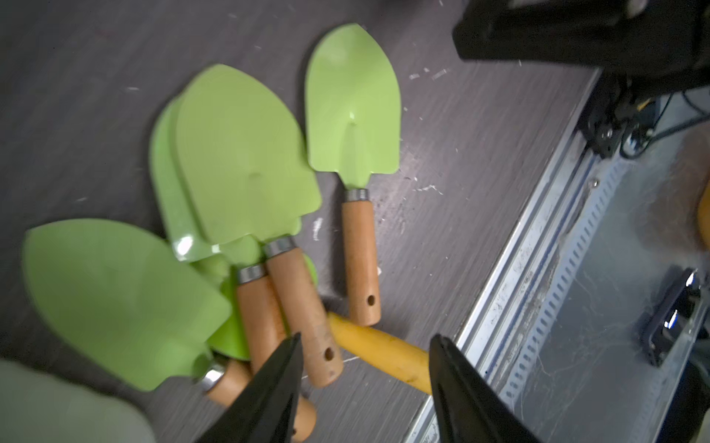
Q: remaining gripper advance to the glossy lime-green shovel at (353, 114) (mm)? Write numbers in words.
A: one hundred twenty-five millimetres
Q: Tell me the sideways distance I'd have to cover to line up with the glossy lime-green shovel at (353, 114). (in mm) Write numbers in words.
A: left: five millimetres
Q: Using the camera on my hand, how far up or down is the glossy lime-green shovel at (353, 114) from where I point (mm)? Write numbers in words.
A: up: sixty-seven millimetres
